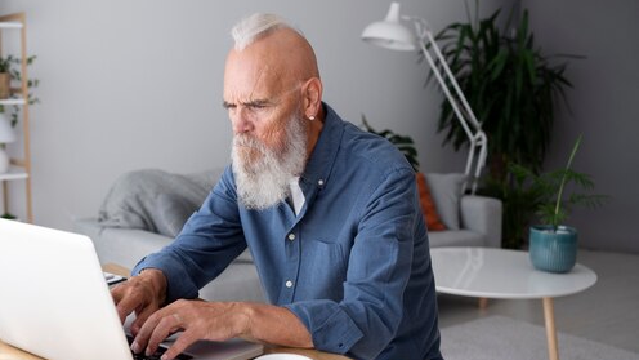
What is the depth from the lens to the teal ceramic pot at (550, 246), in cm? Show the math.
Opposite edges: (528, 248), (577, 248)
Actual size across the line of sight ≈ 18.8 cm
Apparent size = 577 - 528 = 49 px
Focal length ≈ 850 px
Depth = focal length × actual size / apparent size = 850 × 18.8 / 49 = 326.1 cm
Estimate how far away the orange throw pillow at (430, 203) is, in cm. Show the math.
Opposite edges: (416, 173), (440, 231)
Actual size across the line of sight ≈ 34.1 cm
Apparent size = √((440 - 416)² + (231 - 173)²) = 63 px
Depth = focal length × actual size / apparent size = 850 × 34.1 / 63 = 460.1 cm
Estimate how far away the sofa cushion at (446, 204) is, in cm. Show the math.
Opposite edges: (450, 173), (450, 229)
Actual size across the line of sight ≈ 31.2 cm
Apparent size = 229 - 173 = 56 px
Depth = focal length × actual size / apparent size = 850 × 31.2 / 56 = 473.6 cm
